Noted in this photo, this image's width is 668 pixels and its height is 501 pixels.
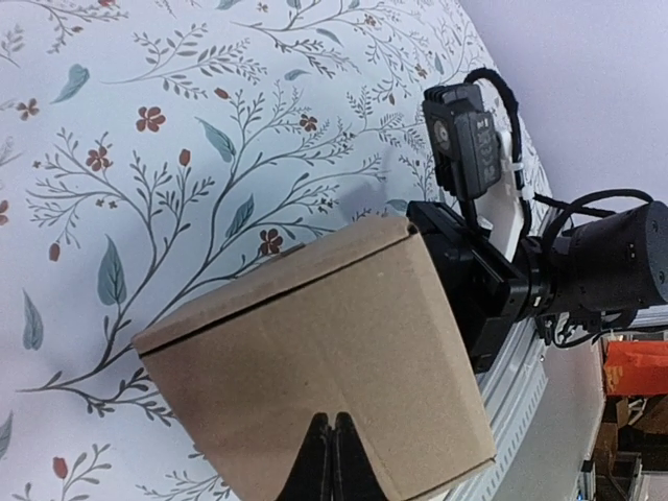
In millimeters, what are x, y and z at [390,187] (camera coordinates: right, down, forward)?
(46, -44, 268)

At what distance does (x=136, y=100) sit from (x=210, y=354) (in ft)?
0.472

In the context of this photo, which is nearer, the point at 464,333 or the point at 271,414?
the point at 271,414

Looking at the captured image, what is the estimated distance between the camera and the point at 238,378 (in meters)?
0.101

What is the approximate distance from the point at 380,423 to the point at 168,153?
0.160m

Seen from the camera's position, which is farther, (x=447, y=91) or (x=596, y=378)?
(x=596, y=378)

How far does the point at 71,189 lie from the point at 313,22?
222 millimetres

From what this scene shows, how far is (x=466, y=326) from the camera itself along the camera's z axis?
17.4cm

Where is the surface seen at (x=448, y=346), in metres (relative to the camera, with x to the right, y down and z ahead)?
(0.037, 0.031, 0.104)

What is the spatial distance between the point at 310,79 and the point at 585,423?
768 millimetres

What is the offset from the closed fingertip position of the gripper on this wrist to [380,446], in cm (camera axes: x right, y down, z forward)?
(1.6, 1.4, 1.2)

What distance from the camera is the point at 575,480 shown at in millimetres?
487

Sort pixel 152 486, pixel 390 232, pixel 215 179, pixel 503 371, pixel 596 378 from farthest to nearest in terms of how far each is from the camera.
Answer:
pixel 596 378, pixel 503 371, pixel 215 179, pixel 152 486, pixel 390 232

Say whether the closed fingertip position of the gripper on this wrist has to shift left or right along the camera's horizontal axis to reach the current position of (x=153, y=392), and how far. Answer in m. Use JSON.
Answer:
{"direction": "left", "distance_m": 0.084}

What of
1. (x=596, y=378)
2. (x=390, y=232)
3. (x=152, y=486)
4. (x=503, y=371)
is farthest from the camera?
(x=596, y=378)

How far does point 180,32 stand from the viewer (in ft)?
0.594

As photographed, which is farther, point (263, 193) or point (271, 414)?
point (263, 193)

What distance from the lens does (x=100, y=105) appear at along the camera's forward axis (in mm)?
148

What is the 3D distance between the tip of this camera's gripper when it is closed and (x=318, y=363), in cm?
2.0

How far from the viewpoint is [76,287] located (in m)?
0.132

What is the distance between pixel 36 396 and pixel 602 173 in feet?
2.465

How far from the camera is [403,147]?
0.286 m

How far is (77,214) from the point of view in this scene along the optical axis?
5.40 inches

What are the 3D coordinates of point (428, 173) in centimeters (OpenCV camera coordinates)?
(8.6, -6.3, 30.1)

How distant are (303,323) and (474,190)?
10.9 cm

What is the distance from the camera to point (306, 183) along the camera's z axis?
22.0 cm

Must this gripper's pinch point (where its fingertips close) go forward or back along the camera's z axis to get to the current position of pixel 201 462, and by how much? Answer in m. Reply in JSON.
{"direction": "forward", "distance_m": 0.057}
